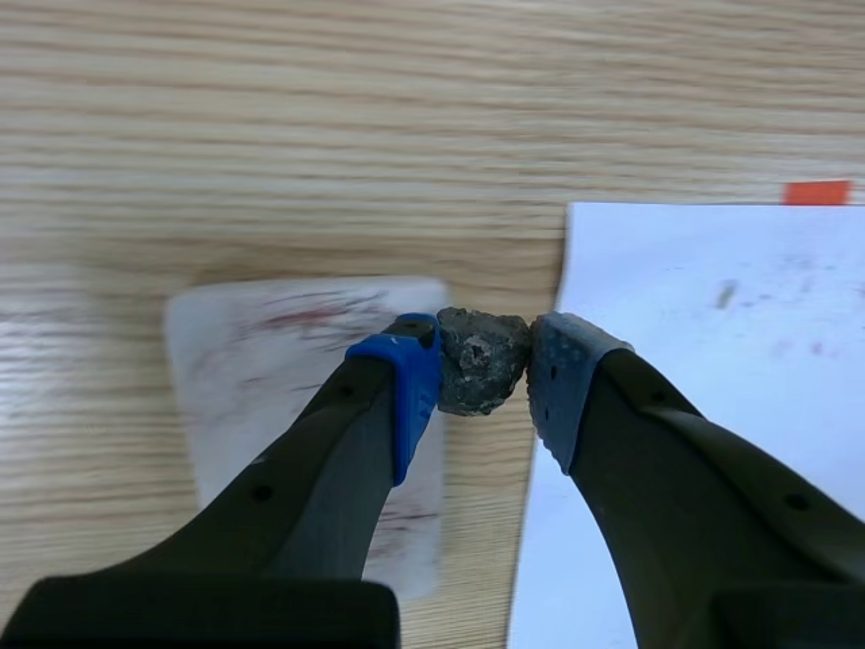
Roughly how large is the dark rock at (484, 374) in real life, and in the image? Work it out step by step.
Actual size ≈ 2.8 cm
Edge pixels: (484, 314), (484, 414)
Size in pixels = 414 − 314 = 100 px
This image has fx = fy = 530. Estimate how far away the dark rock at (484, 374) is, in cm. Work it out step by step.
Depth = focal length × actual size / size in pixels = 530 × 2.8 / 100 = 14.8 cm
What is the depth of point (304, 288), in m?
0.118
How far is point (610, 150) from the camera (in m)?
0.127
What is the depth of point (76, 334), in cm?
12.4
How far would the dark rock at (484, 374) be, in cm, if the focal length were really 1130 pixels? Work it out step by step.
Depth = focal length × actual size / size in pixels = 1130 × 2.8 / 100 = 31.6 cm
